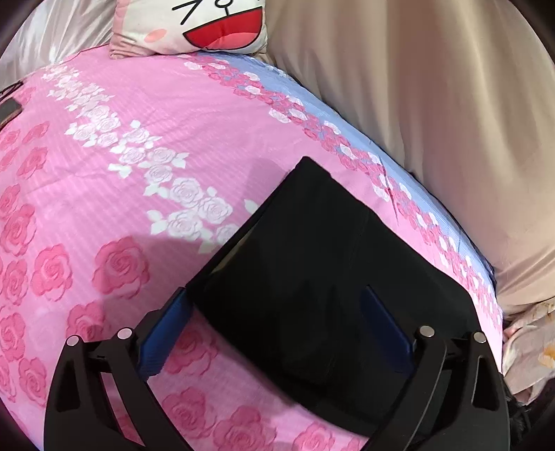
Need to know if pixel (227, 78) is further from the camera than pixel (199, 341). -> yes
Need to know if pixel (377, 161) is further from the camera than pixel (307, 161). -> yes
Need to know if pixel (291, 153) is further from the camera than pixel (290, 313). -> yes
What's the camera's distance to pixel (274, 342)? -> roughly 116 mm
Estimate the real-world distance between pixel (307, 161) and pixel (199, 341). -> roughly 192 mm
